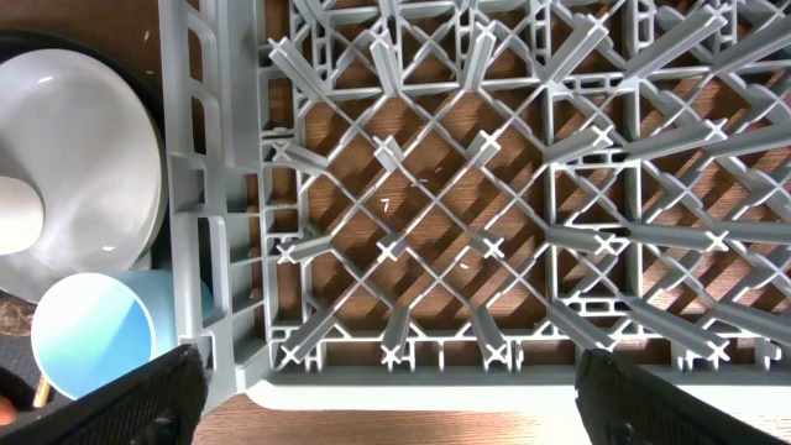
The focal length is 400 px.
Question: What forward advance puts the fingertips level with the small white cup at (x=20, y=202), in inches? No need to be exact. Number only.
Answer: 9

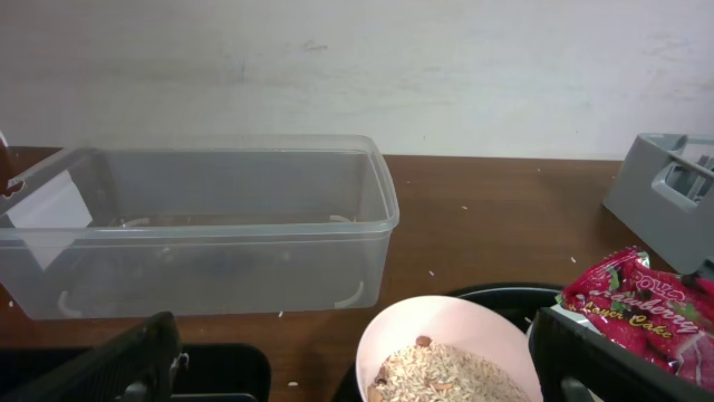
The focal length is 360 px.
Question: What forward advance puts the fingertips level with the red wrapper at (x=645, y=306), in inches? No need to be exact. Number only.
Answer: 3

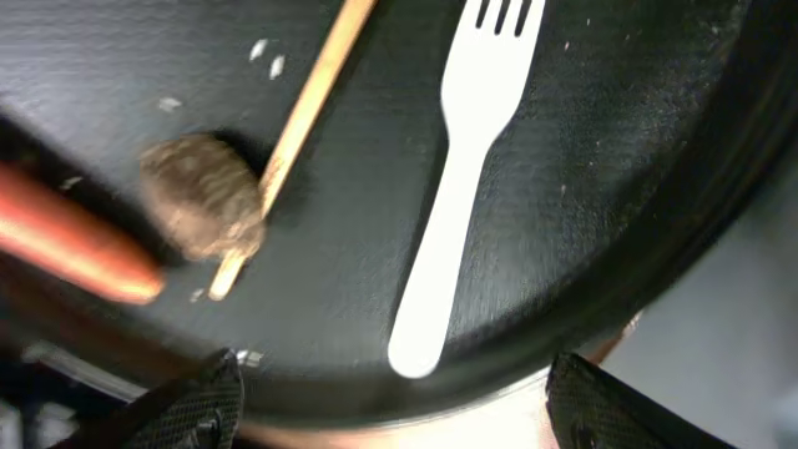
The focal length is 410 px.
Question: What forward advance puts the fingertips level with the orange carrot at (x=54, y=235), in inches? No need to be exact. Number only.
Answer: 3

